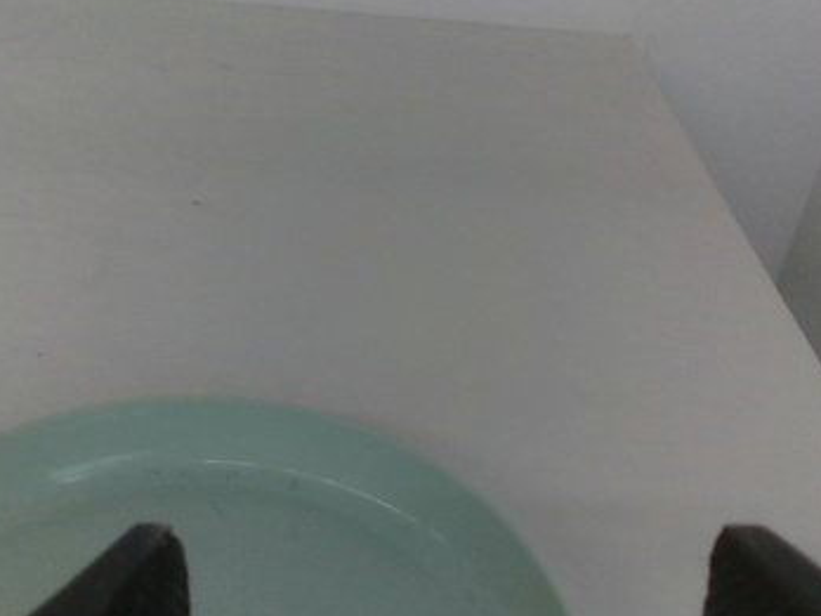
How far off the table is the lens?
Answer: 8.9 in
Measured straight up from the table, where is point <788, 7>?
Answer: 0.9 in
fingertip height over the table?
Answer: 5.2 in
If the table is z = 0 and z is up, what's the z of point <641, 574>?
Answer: 0.0 in
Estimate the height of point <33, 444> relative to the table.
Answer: 0.6 in
